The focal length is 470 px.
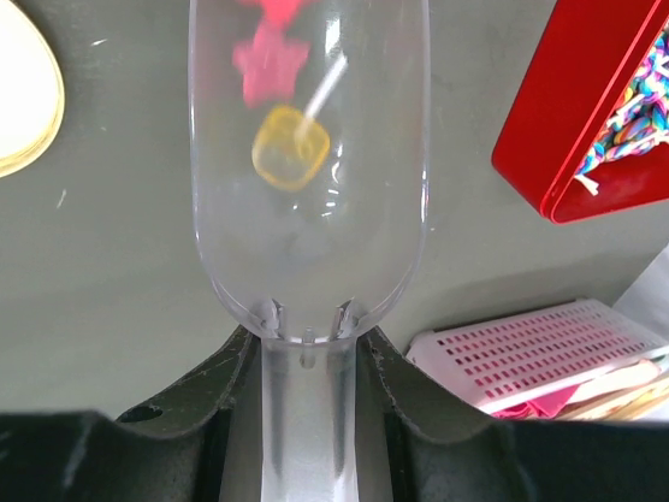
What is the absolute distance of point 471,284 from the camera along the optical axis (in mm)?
443

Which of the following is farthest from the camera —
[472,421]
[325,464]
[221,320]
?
[221,320]

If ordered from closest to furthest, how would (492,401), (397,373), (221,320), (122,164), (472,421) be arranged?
(472,421) → (397,373) → (122,164) → (221,320) → (492,401)

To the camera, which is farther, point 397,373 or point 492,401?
point 492,401

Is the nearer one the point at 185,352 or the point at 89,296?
the point at 89,296

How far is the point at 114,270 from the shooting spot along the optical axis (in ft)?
0.862

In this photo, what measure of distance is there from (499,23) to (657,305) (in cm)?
51.0

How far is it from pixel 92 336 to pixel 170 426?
266mm

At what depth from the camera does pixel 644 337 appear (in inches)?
20.03

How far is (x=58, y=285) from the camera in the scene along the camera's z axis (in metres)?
0.254

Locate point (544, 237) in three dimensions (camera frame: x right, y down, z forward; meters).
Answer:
(0.193, -0.012, 0.436)

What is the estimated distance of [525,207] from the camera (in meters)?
0.386

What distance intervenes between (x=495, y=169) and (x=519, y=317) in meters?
0.241

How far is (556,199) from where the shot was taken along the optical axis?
11.03 inches

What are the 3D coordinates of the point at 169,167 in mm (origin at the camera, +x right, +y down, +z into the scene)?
(-82, -41, 231)

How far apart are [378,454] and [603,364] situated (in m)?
0.463

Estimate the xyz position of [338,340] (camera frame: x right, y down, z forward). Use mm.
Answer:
(1, 22, 117)

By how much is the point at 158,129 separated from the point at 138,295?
4.52 inches

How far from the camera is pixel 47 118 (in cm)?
18.8

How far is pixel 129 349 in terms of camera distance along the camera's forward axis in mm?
316

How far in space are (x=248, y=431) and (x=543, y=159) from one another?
255 mm

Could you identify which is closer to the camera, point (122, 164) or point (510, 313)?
point (122, 164)

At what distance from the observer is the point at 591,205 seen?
12.49 inches
